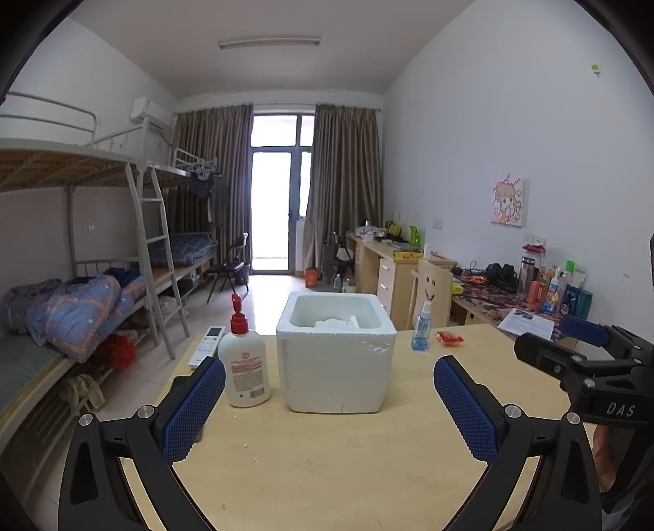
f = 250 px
Query: If a fog effect that thickens with distance were added to this image, which of the remote or the red-capped lotion bottle at (x=245, y=368) would look more washed out?
Result: the remote
Query: Where would you grab the red packet at (x=449, y=338), its left or right side, to pull it out toward the nearest side edge of the image?
Result: right
Query: Trimming one side off the image so that the remote is cut out, which side goes, the left or right?
Result: left
Query: Reading across the image the way English is read, which one comes later, the remote or the blue spray bottle at (x=420, y=326)?
Result: the blue spray bottle
